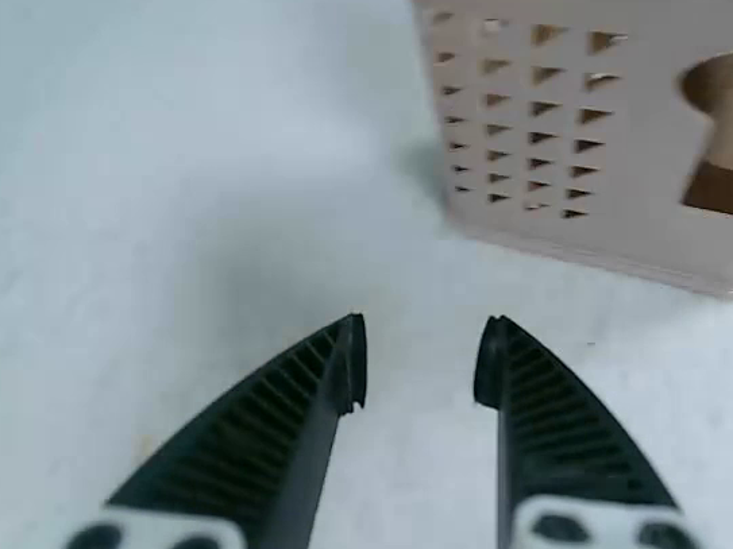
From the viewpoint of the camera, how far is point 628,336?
0.253 metres

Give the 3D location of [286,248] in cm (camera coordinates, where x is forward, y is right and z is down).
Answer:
(30.4, -3.9, -1.3)

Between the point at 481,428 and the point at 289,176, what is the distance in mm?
164

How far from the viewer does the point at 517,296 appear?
0.888ft

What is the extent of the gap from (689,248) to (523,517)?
0.625 feet

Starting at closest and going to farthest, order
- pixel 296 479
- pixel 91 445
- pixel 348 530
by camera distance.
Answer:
pixel 296 479 → pixel 348 530 → pixel 91 445

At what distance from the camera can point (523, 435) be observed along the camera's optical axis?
3.85 inches

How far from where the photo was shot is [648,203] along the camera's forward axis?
21.3cm

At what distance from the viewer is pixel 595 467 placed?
8.9 centimetres

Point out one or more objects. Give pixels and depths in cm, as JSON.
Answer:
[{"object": "basket", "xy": [593, 140], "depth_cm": 19.4}]

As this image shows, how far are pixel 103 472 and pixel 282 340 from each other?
0.091 m

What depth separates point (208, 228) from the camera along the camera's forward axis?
31.8 cm

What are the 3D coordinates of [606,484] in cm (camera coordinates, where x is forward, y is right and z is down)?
(8.6, 3.4, 3.0)

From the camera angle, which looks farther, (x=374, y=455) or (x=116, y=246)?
(x=116, y=246)

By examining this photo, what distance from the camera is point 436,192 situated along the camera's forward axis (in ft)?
0.999

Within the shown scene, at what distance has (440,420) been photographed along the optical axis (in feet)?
0.826

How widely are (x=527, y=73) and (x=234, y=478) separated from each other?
5.51 inches

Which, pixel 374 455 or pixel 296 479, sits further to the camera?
pixel 374 455
